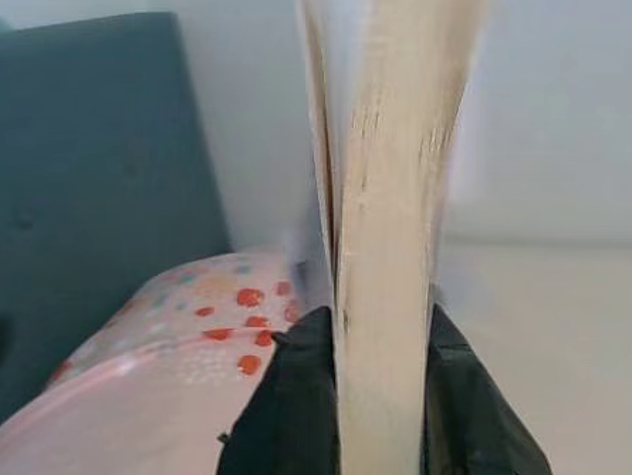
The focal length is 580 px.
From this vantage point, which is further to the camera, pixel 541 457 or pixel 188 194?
pixel 188 194

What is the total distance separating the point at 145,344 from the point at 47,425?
0.384ft

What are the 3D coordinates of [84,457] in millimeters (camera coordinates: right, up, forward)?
(-191, -181, 468)

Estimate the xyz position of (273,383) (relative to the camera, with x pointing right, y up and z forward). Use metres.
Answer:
(-0.006, -0.019, 0.076)

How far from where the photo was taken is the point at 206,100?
3.319ft

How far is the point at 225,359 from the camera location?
0.567m

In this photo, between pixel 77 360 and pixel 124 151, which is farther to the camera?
pixel 124 151

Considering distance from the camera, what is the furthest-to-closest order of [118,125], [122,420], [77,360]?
[118,125] > [77,360] > [122,420]

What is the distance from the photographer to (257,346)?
23.15 inches

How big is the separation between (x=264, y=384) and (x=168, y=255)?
0.870 metres

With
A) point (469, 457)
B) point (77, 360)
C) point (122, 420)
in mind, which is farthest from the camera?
point (77, 360)

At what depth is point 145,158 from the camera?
870 millimetres

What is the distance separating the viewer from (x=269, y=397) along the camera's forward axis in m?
0.074

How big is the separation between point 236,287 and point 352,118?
1.973 feet

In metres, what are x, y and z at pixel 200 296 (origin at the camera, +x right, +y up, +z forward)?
(-0.134, -0.069, 0.670)

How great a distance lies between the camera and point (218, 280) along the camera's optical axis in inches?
27.48

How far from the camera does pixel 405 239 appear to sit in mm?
84

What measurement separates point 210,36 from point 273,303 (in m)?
0.522

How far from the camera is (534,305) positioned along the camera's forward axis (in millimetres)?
794

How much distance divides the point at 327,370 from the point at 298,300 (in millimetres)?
585

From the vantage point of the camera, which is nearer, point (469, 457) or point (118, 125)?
point (469, 457)

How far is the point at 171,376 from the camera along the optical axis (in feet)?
1.791
